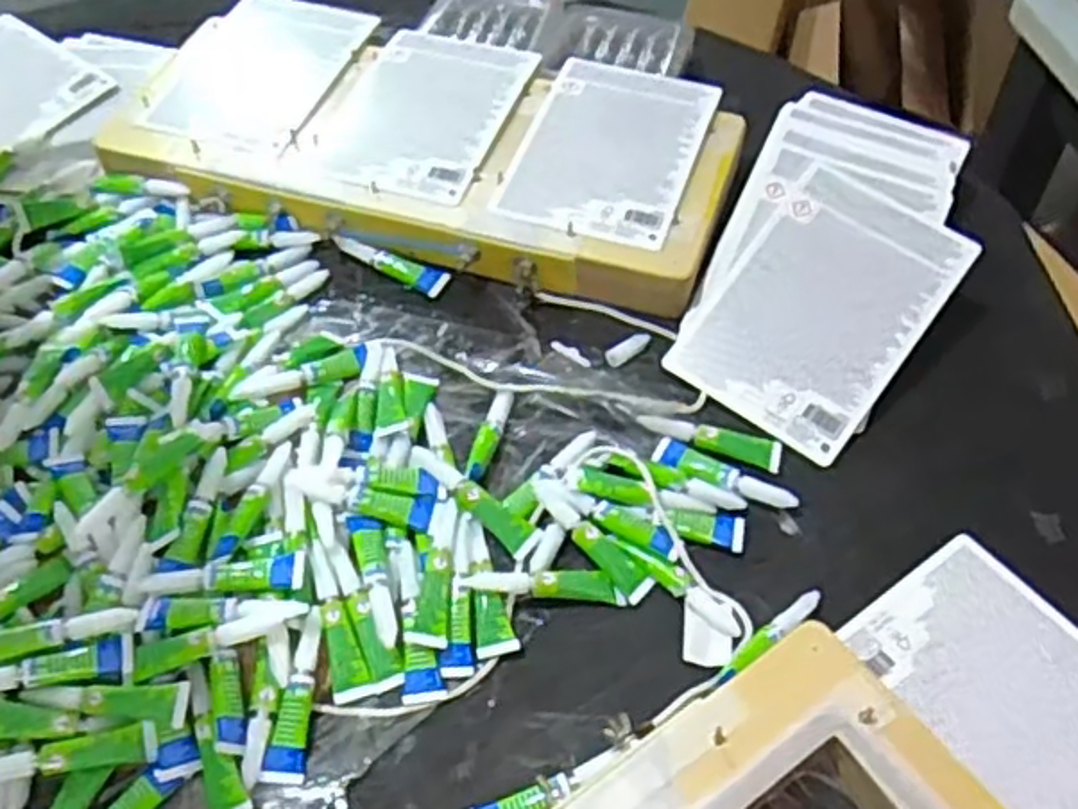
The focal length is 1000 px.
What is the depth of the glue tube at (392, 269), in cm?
66.2
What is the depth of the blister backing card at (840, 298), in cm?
60.4
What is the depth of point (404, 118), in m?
0.698
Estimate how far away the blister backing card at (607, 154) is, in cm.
68.1
